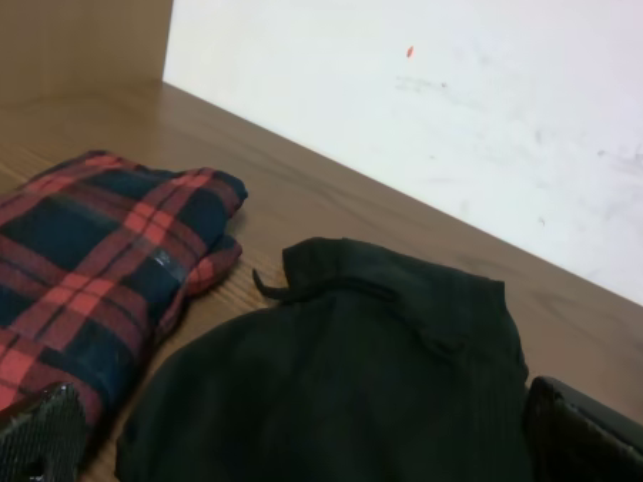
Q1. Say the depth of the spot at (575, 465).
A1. 7.6 cm

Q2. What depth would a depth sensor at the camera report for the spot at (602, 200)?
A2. 55.6 cm

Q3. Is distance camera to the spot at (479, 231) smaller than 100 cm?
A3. yes

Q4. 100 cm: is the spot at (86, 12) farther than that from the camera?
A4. no

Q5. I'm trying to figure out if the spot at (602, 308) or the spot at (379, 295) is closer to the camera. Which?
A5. the spot at (379, 295)

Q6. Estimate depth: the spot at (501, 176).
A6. 58.8 cm

